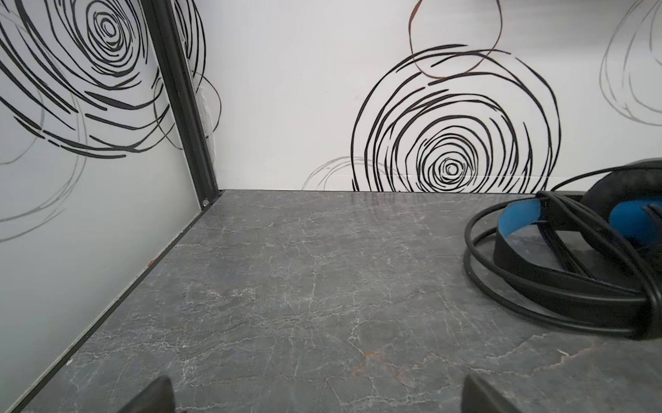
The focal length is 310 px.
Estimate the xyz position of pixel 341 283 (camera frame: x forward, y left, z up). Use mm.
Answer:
(323, -10, -77)

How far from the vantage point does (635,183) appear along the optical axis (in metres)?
0.294

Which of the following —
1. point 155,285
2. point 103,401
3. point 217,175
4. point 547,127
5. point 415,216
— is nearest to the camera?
point 103,401

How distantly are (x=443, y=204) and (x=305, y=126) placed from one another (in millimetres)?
252

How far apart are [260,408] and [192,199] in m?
0.404

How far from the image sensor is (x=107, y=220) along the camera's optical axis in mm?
370

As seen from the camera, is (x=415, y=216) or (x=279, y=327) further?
(x=415, y=216)

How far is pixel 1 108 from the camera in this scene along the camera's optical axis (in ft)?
0.880

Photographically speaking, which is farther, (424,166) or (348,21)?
(424,166)

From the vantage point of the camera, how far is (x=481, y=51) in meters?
0.444

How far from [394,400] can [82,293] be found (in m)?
0.354

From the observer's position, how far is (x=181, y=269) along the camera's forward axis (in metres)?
0.355

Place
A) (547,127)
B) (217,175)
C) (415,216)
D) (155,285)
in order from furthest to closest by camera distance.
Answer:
(217,175), (547,127), (415,216), (155,285)

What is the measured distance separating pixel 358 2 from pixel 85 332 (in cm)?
52.6

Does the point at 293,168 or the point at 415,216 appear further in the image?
the point at 293,168

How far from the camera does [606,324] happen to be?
9.24 inches

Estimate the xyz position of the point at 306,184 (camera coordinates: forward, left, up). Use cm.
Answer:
(56.1, 4.6, 3.7)

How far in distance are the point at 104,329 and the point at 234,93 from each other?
0.378 meters

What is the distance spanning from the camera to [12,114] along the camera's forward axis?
0.905 ft

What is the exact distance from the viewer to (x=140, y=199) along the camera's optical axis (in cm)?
42.4

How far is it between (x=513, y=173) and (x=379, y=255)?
0.294m

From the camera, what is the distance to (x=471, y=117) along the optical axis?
0.480 m

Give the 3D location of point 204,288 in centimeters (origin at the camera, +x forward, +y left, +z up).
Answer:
(32.5, 13.9, -8.4)
